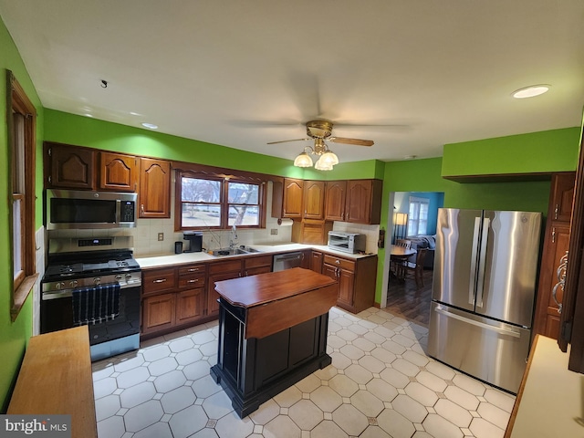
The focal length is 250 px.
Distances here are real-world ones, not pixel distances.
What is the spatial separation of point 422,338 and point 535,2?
137 inches

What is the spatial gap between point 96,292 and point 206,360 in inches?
50.3

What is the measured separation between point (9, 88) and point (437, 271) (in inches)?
142

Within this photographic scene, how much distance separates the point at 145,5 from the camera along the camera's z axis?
3.41 feet

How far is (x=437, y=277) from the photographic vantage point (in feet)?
9.30

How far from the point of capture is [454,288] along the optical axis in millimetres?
2711

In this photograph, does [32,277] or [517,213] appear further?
[517,213]

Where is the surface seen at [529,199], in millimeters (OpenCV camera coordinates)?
(2665, -220, 2824)

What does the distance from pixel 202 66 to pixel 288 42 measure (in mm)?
578

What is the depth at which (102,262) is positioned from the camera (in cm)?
275

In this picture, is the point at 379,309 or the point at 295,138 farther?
the point at 379,309

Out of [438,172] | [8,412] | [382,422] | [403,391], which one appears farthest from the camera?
[438,172]

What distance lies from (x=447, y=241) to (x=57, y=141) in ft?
13.6

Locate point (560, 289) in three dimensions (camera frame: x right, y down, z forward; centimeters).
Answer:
(229, 60, 214)

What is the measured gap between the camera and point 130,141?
9.48 ft

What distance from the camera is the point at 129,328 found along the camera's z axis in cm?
267

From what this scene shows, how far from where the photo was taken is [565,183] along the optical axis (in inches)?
84.5

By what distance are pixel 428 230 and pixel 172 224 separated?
7487 millimetres

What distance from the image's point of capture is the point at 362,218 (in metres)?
4.12

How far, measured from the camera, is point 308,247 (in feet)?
14.8

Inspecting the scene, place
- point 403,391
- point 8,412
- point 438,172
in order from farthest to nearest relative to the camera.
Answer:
point 438,172
point 403,391
point 8,412

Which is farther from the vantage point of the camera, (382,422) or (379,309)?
(379,309)

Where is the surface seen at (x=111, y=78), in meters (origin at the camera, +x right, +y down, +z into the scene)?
(-1.22, -0.95, 1.71)
